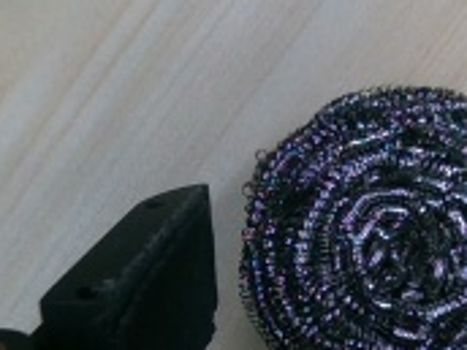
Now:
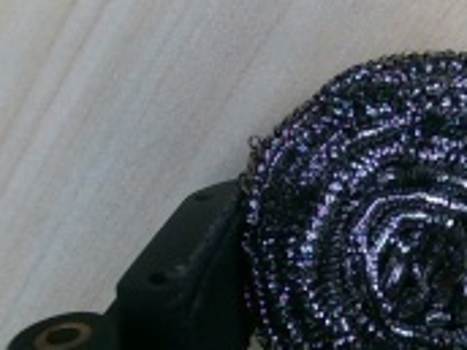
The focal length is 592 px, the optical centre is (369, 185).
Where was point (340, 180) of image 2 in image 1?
moved
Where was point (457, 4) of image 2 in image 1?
[422, 63]
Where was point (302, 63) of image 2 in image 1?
[289, 107]
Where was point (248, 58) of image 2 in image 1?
[242, 101]
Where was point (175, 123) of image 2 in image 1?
[174, 154]
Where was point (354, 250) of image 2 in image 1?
moved
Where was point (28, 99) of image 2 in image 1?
[45, 128]
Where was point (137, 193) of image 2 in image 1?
hidden
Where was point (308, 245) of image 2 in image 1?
moved
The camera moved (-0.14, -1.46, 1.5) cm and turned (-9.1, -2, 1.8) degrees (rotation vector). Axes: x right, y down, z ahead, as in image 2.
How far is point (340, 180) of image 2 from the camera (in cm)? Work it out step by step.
Match in image 1: it moved, so can't triangulate
Depth ≈ 8.2 cm
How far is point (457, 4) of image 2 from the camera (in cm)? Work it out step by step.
Match in image 1: (422, 63)
Lens distortion: small
Corrected for the turn = (422, 63) rotated by (9.1, 2, -1.8) degrees = (440, -42)
Parallax in y = -42 − 4 = -46 px
Pixels from centre = -42 − 185 = -227 px
Depth = (focal length × move down − pixels from centre × move ahead) / parallax = (592 × (-1.46) − (-227) × 1.5) / (-46) = (-864.32 − (-340.5)) / (-46) = -523.82 / (-46) = 11.4 cm
